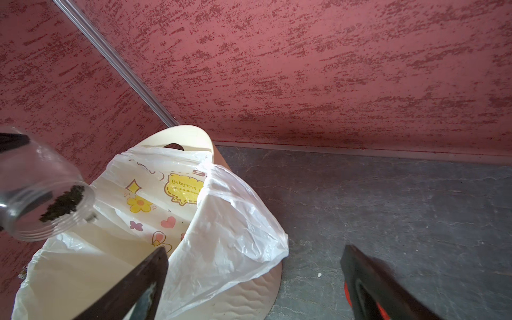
How far do I shift left or right to line up with the bag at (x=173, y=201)? In m, please.
left 0.153
What advance is still needed to bring the fingertips level with the bag? In m, please. Leave out the unit.
0.205
